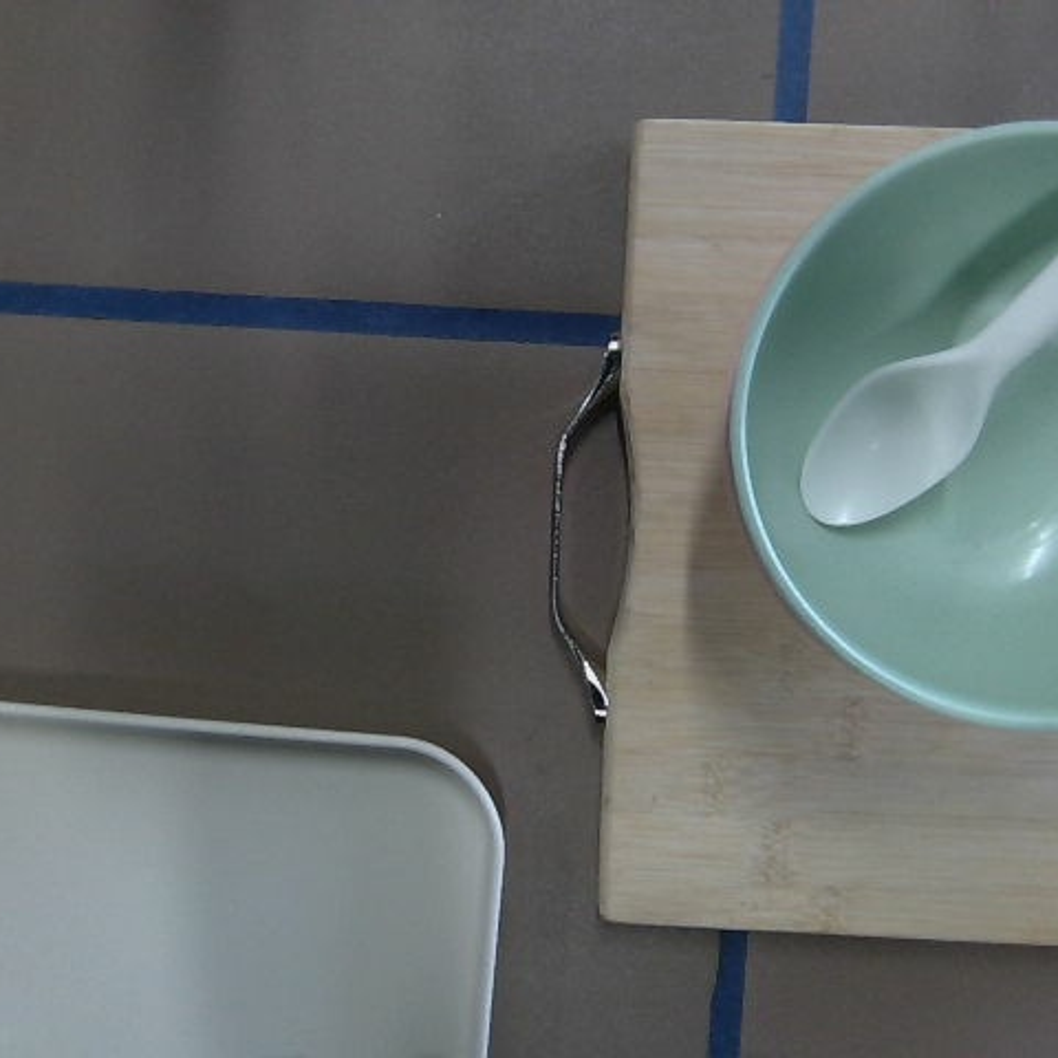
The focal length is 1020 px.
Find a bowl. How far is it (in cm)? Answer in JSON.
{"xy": [1050, 594], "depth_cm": 26.8}
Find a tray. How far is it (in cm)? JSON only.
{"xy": [56, 882], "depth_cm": 32.7}
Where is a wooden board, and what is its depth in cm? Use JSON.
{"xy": [781, 794], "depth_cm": 30.4}
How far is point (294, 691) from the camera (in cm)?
32.4
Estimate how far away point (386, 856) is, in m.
0.323
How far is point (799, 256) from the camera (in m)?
0.231
